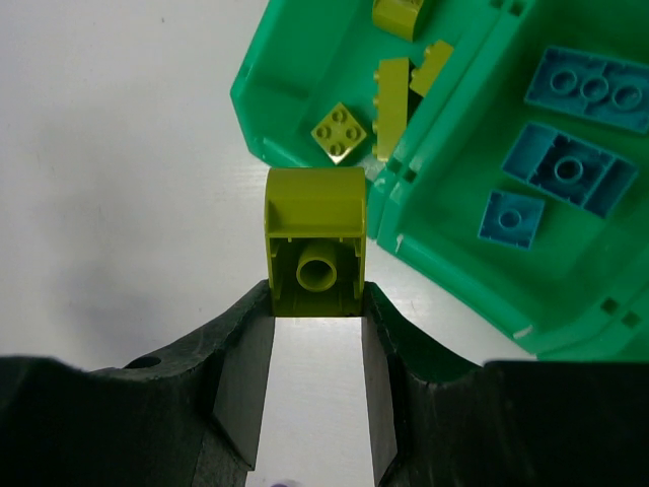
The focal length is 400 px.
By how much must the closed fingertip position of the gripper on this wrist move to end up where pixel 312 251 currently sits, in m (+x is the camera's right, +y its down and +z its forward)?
(-0.001, -0.015, -0.018)

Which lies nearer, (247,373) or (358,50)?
(247,373)

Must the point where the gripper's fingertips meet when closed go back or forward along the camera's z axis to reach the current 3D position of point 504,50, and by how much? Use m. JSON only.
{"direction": "forward", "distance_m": 0.033}

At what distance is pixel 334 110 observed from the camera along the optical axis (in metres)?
0.277

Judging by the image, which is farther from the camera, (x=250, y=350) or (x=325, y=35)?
(x=325, y=35)

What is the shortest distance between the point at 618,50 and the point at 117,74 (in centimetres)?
41.1

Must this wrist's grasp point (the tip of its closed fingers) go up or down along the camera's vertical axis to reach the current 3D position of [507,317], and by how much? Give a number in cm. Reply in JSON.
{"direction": "down", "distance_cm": 2.6}

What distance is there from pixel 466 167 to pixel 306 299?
0.569ft

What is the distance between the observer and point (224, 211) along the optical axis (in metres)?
0.358

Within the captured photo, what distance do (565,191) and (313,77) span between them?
18.4cm

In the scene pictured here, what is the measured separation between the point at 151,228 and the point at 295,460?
0.263 m

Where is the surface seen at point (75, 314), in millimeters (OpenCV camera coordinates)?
(-308, 87, 472)

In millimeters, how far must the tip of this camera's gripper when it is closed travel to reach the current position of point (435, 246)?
125

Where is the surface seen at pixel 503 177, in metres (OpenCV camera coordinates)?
(0.111, -0.042, 0.258)

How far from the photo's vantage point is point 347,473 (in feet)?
1.140

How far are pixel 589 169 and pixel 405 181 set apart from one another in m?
0.097

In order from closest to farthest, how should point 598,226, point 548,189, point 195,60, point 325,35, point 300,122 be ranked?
1. point 548,189
2. point 598,226
3. point 325,35
4. point 300,122
5. point 195,60

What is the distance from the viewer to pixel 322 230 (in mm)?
123

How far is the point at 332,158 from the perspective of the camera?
0.287 metres

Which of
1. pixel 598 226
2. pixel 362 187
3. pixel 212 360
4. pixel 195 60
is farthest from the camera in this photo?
pixel 195 60

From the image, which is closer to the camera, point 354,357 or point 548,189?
point 548,189

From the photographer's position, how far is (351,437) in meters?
0.340

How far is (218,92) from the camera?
34.1 cm

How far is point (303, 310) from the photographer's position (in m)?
0.140

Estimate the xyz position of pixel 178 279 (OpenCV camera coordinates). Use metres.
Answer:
(-0.152, 0.038, 0.394)

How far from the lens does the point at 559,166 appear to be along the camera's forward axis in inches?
8.43

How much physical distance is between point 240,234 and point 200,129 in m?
0.101
